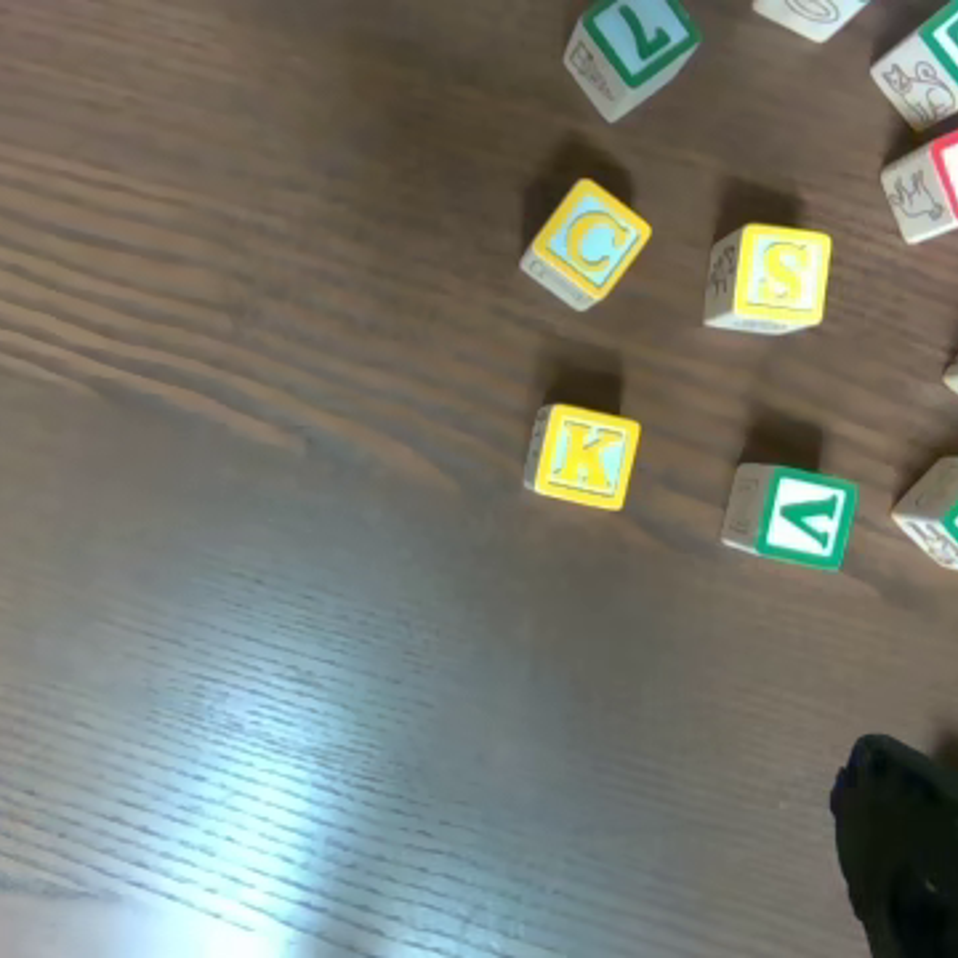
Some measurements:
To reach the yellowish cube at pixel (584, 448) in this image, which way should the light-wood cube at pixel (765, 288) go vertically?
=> down
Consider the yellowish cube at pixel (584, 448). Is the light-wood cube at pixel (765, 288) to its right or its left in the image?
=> right
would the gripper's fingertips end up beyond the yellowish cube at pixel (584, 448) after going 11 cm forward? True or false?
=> false
